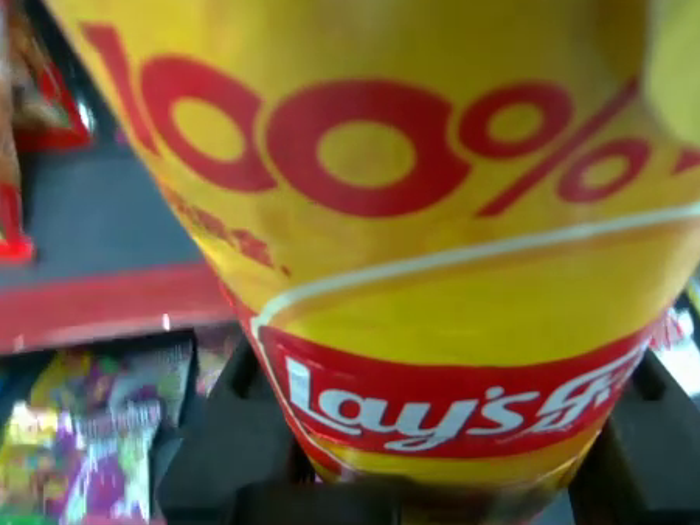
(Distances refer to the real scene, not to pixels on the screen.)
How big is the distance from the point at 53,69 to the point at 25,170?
0.091 m

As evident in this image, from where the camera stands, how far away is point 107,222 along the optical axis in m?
0.375

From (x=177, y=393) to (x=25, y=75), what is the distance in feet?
1.426

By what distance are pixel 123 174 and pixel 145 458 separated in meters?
0.390

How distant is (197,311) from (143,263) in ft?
0.150

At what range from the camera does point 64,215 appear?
38.7cm

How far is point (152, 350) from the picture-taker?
77.0 centimetres

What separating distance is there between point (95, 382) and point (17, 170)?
1.413 feet

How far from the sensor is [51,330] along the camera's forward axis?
350 millimetres

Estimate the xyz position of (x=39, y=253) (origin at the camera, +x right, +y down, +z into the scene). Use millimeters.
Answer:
(-205, -6, 356)

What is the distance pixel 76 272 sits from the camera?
34.0 cm

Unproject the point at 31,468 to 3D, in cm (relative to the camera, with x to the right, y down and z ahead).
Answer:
(-39.4, 25.7, 66.7)

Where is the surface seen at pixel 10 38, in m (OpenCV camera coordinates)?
(-0.265, -0.176, 0.422)

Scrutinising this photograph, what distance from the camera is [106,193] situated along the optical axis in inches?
15.88

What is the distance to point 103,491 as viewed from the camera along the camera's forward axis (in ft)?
2.077

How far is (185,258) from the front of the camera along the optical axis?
1.116 feet

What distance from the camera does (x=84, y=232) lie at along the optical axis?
1.211 feet
